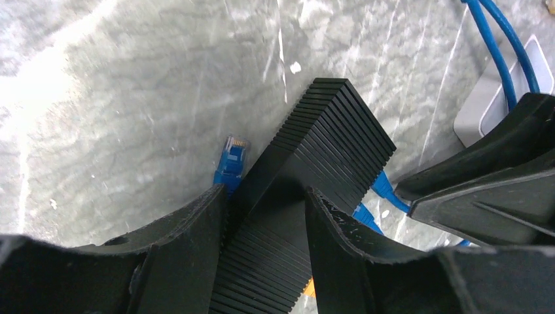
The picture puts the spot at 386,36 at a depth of 20 cm.
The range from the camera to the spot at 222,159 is 16 cm.
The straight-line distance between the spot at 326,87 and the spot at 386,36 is 8 cm.
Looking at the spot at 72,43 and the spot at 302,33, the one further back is the spot at 302,33.
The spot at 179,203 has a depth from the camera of 15 cm.
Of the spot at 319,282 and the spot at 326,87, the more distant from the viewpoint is the spot at 326,87.
